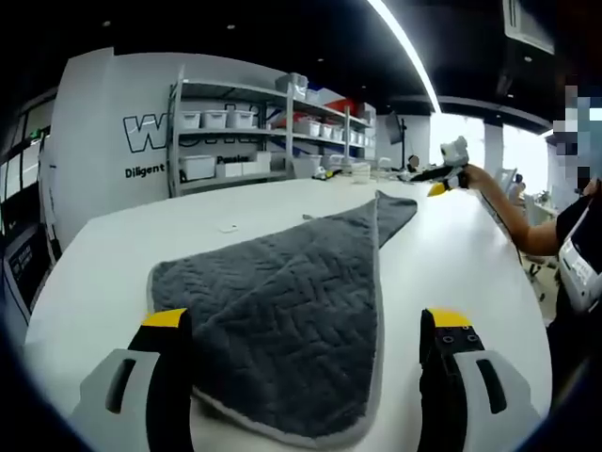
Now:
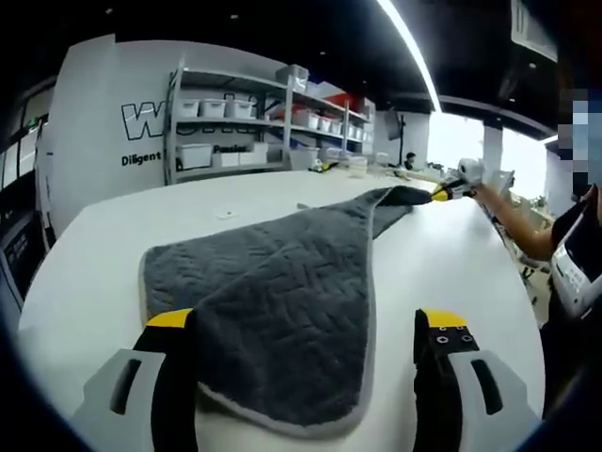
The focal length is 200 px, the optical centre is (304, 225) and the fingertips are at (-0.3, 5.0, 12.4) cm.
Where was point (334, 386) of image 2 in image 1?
[341, 398]
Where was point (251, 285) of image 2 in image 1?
[259, 302]
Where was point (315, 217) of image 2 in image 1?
[320, 229]
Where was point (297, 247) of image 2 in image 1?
[303, 261]
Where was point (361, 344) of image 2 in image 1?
[369, 355]
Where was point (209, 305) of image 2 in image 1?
[218, 323]
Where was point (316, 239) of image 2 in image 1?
[322, 252]
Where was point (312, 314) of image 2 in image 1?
[320, 329]
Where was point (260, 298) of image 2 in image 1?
[267, 314]
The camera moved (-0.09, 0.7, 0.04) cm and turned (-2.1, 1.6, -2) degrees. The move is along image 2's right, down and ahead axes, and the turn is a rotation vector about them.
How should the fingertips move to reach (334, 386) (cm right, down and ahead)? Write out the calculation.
Match in image 1: (341, 398)
Lens distortion: too large to triangulate
Depth by eye ≈ 9.6 cm
Right of the camera ≈ 1.9 cm
Down from the camera ≈ 10.2 cm
Offset = (right, down, depth) − fingertips = (1.9, 10.2, 9.6) − (-0.3, 5.0, 12.4) = (2.2, 5.2, -2.8) cm
Between the fingers? no
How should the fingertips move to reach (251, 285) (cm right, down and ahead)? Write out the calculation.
Match in image 1: (259, 302)
Lens distortion: small
Corrected for the turn = (259, 302) rotated by (2.1, -1.6, 2) degrees = (251, 292)
Disparity in y = 292 − 285 = 7 px, too small to triangulate
Depth by eye ≈ 17.0 cm
Right of the camera ≈ -4.8 cm
Down from the camera ≈ 5.4 cm
Offset = (right, down, depth) − fingertips = (-4.8, 5.4, 17.0) − (-0.3, 5.0, 12.4) = (-4.5, 0.4, 4.6) cm
Between the fingers? no
